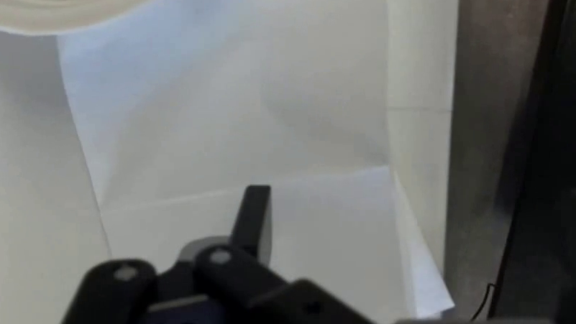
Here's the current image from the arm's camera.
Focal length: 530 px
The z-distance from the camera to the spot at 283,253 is 197 millimeters.
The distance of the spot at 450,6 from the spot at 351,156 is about 62 millimeters.
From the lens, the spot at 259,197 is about 147 millimeters away.
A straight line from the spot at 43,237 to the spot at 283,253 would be 106 millimeters long.
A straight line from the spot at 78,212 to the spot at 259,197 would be 109 millimeters long.
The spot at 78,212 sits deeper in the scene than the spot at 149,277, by 114 millimeters.
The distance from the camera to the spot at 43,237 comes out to 228 millimeters.
